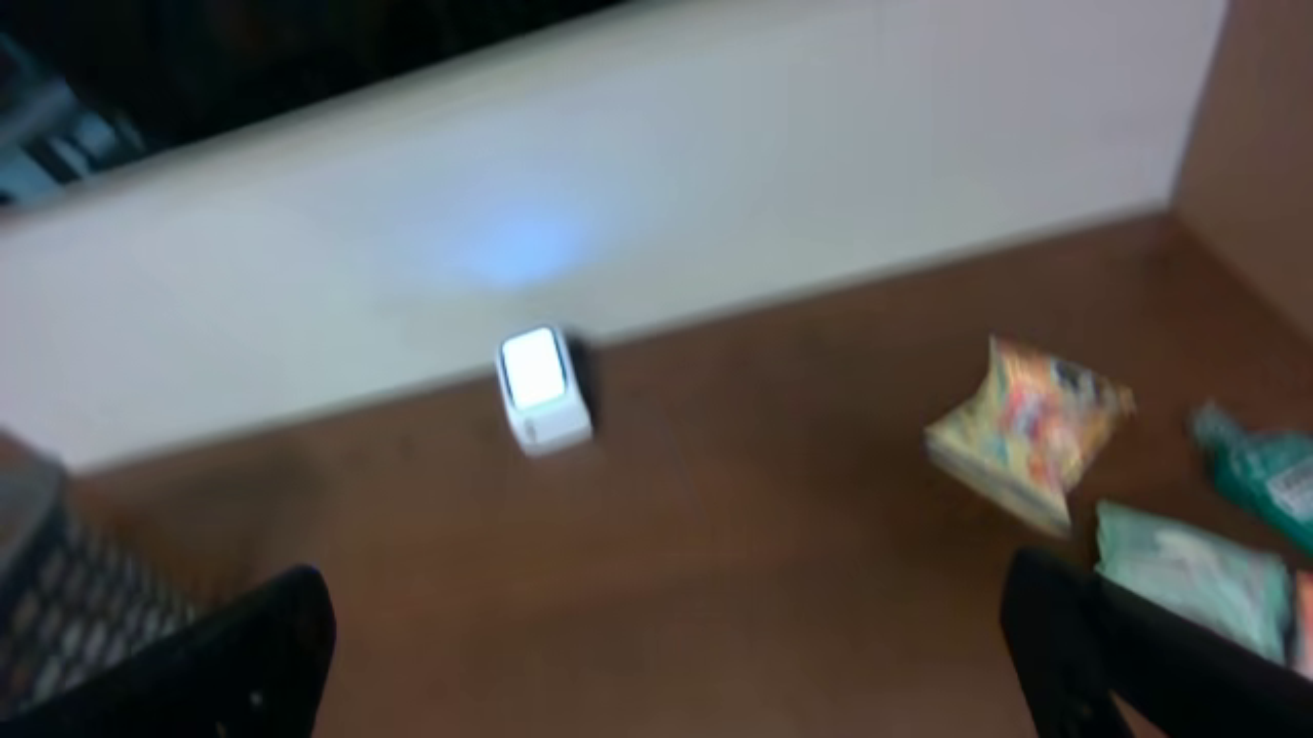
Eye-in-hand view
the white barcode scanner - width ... 8.7 centimeters
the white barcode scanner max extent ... 14.5 centimeters
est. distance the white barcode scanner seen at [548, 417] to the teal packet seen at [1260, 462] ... 66.7 centimeters
